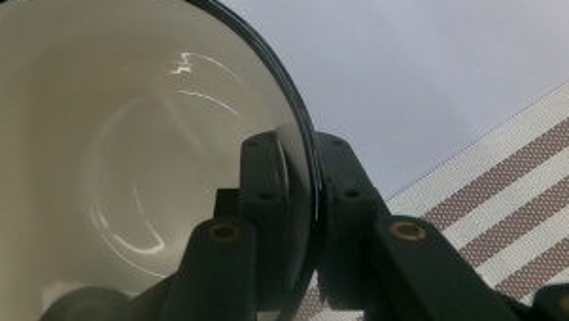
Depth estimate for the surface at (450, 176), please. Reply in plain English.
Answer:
The surface at (450, 176) sits 20.8cm from the camera.
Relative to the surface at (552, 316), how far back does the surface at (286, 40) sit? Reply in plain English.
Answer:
Along the optical axis, the surface at (286, 40) is offset behind the surface at (552, 316) by 15.7cm.
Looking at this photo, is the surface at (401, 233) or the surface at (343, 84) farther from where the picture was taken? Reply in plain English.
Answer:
Between the surface at (401, 233) and the surface at (343, 84), the greater distance from the camera belongs to the surface at (343, 84).
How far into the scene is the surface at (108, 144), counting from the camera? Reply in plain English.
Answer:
The z-distance from the camera to the surface at (108, 144) is 12.6cm.
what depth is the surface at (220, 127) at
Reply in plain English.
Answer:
The z-distance from the camera to the surface at (220, 127) is 14.1cm.
